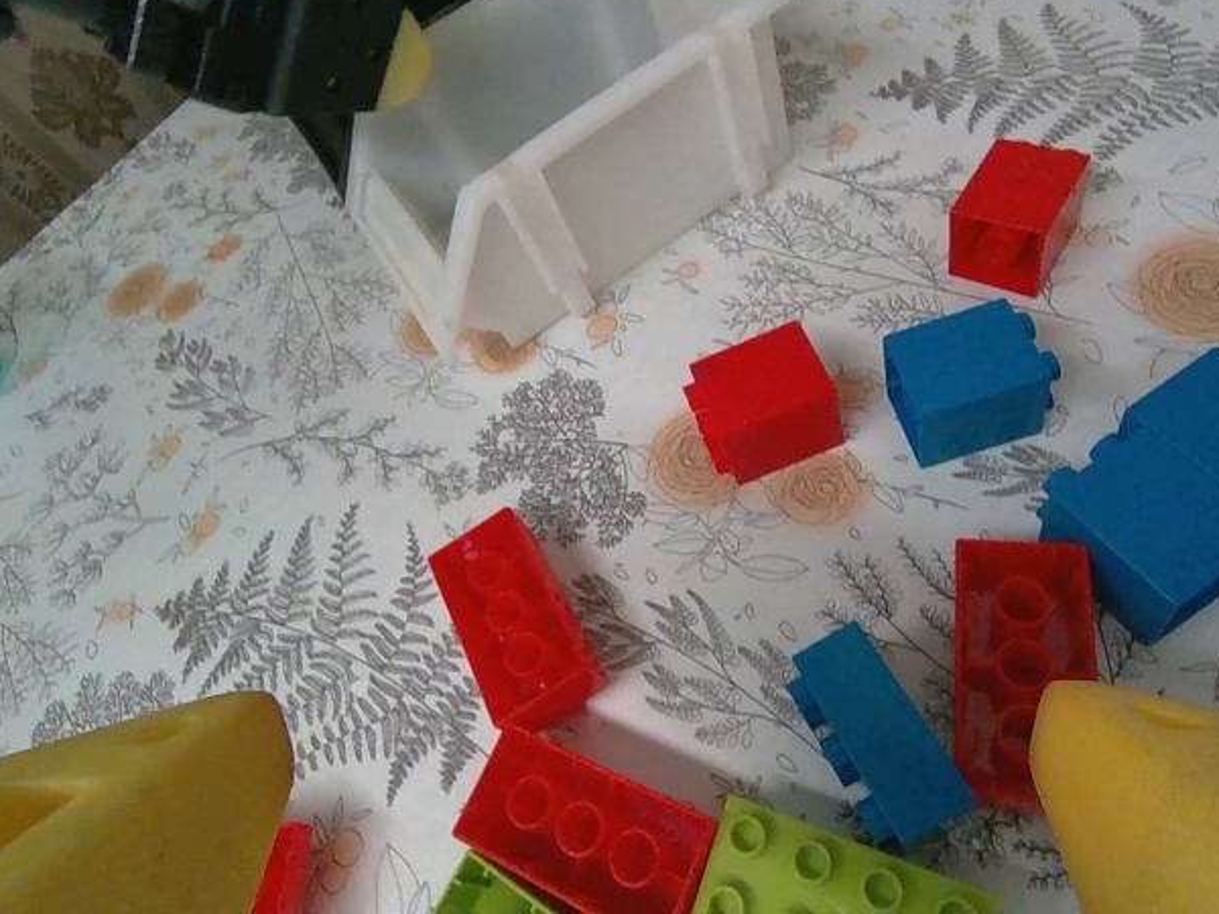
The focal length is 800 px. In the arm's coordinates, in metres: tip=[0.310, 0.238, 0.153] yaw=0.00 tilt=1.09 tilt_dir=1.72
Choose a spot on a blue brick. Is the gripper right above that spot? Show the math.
Blue brick: pixel (880, 732)
Where the gripper would land: (800, 861)
Offset right in the image: about 0.023 m
Offset up in the image: about 0.025 m
Image right, in the arm's axes = (cos(yaw), sin(yaw)) = (cos(0.00), sin(0.00)) = (1.000, 0.000)
Image up, in the arm's axes = (-sin(yaw), cos(yaw)) = (0.000, 1.000)
Move = offset right * image right + offset up * image up = 0.023 * (1.000, 0.000) + 0.025 * (0.000, 1.000) = (0.023, 0.025) m
Goal = tip + move = (0.310, 0.238) + (0.023, 0.025) = (0.333, 0.263) m
Length of the move = sqrt(0.023^2 + 0.025^2) = 0.034 m
Lined up (within 0.02 m)? 0.034 >= 0.02, so no
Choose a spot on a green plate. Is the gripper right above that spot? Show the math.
Green plate: pixel (850, 884)
Where the gripper would land: (800, 861)
Offset right in the image: about 0.010 m
Offset up in the image: about -0.005 m
Image right, in the arm's axes = (cos(yaw), sin(yaw)) = (cos(0.00), sin(0.00)) = (1.000, 0.000)
Image up, in the arm's axes = (-sin(yaw), cos(yaw)) = (0.000, 1.000)
Move = offset right * image right + offset up * image up = 0.010 * (1.000, 0.000) + (-0.005) * (0.000, 1.000) = (0.010, -0.005) m
Goal = tip + move = (0.310, 0.238) + (0.010, -0.005) = (0.320, 0.233) m
Length of the move = sqrt(0.010^2 + (-0.005)^2) = 0.011 m
Lined up (within 0.02 m)? 0.011 < 0.02, so yes
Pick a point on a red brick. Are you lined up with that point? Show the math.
Red brick: pixel (515, 610)
Where the gripper would land: (800, 861)
Offset right in the image: about -0.078 m
Offset up in the image: about 0.072 m
Image right, in the arm's axes = (cos(yaw), sin(yaw)) = (cos(0.00), sin(0.00)) = (1.000, 0.000)
Image up, in the arm's axes = (-sin(yaw), cos(yaw)) = (0.000, 1.000)
Move = offset right * image right + offset up * image up = -0.078 * (1.000, 0.000) + 0.072 * (0.000, 1.000) = (-0.078, 0.072) m
Goal = tip + move = (0.310, 0.238) + (-0.078, 0.072) = (0.232, 0.310) m
Length of the move = sqrt((-0.078)^2 + 0.072^2) = 0.106 m
Lined up (within 0.02 m)? 0.106 >= 0.02, so no
